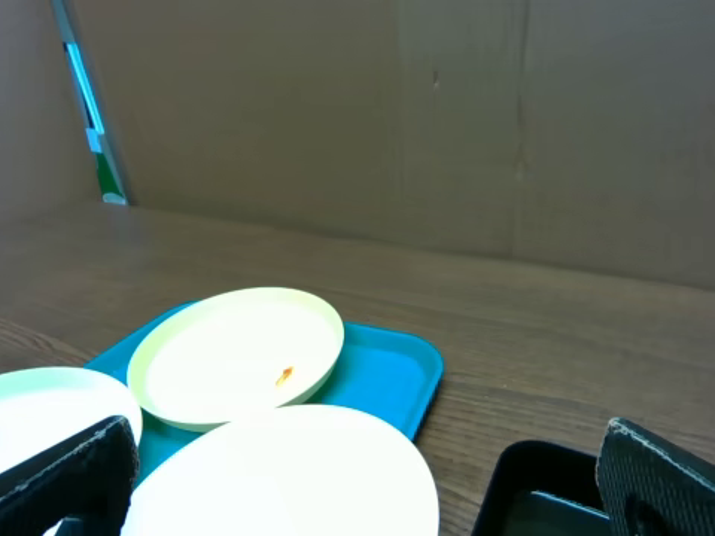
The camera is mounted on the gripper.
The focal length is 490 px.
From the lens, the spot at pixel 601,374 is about 408 millimetres away.
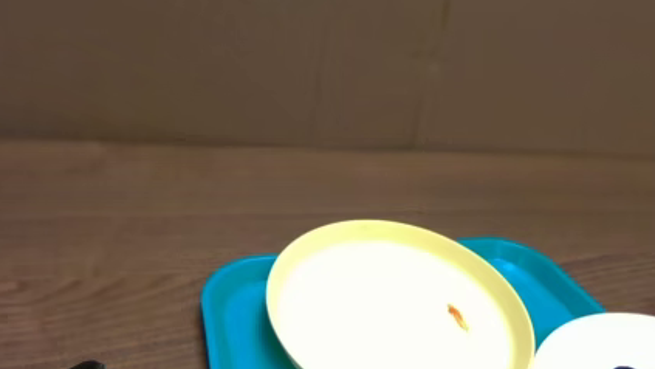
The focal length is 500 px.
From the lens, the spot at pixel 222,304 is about 354 millimetres away.
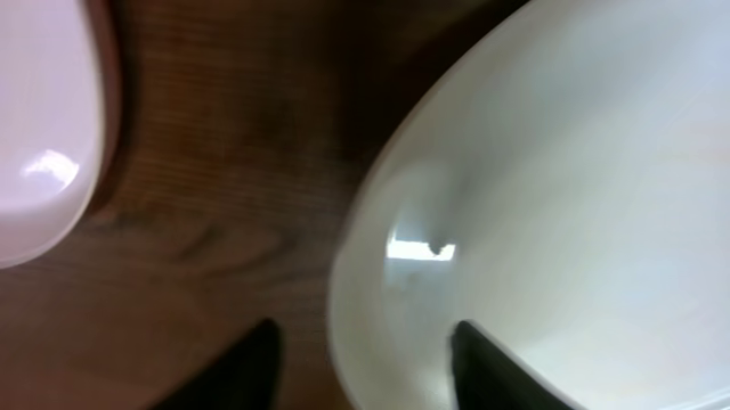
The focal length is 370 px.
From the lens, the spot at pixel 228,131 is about 127 millimetres away.
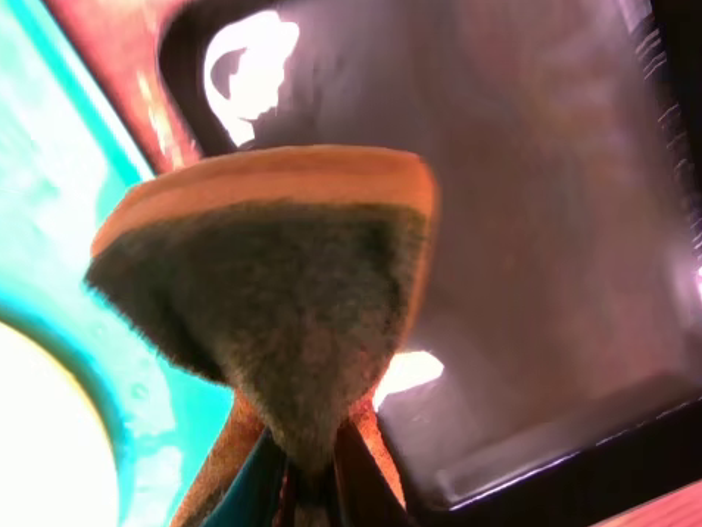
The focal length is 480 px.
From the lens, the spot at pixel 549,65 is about 206 millimetres away.
